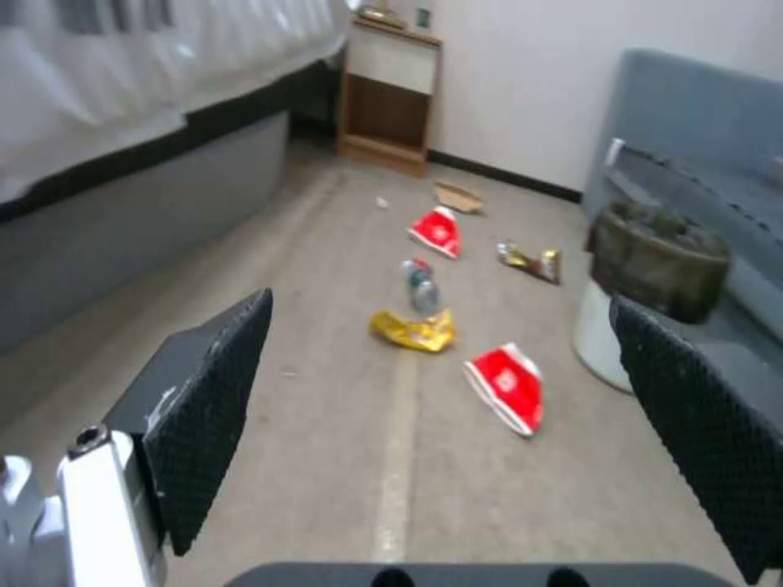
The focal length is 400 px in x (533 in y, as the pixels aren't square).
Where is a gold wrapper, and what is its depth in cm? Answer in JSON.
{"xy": [431, 335], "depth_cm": 82.1}
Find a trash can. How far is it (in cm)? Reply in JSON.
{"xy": [656, 259], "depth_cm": 73.8}
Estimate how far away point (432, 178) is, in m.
1.776
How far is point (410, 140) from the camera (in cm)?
191.0
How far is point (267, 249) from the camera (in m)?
0.998
